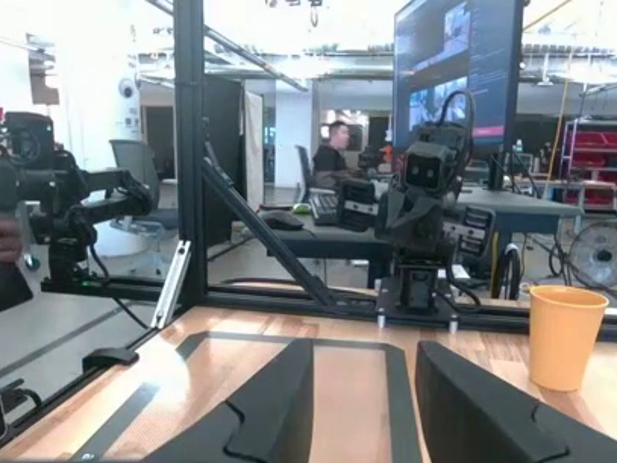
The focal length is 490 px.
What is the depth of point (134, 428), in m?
0.45
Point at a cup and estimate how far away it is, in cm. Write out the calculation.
Location: (566, 308)
Edges: (566, 391), (570, 287)
Size in the image = √((570 − 566)² + (391 − 287)²) = 104 px
True size ≈ 11.8 cm
Depth = focal length × true size / size in the image = 490 × 11.8 / 104 = 55.6 cm
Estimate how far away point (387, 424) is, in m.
0.47
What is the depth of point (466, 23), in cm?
107.0
